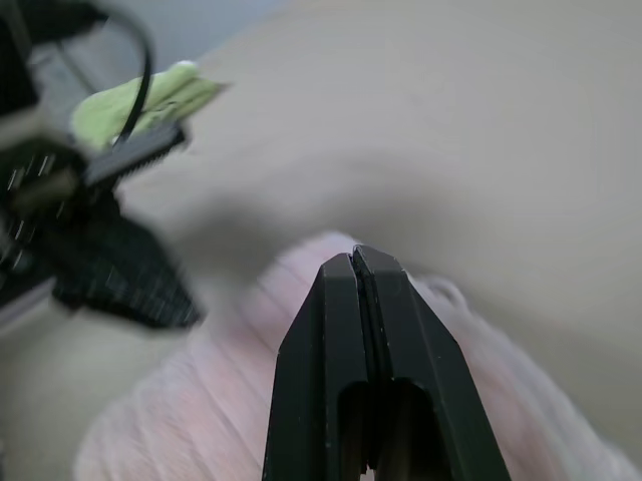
Along the viewing direction, how far away is the spot at (392, 448)? (in millimetres) No need to be exact. Just the number.
62
Need depth of the spot at (168, 109) from the camera. (in millimetres) No need to be exact. Just the number.
480
Is the spot at (147, 317) less than 60 mm from the camera?
no
I want to know how far the spot at (509, 284) is from the camera. (in millimetres) No need to be exact. Just the number.
157
Depth of the spot at (473, 394) from the viewer? (in millimetres) No need to be exact. Just the number.
59
Can you see whether the spot at (155, 287) or the spot at (425, 351) is farther from the camera?
spot at (155, 287)
Measure how far the spot at (155, 287) and the spot at (147, 317) are from each other. (in millimetres) No need to be exact. Just the number.
9
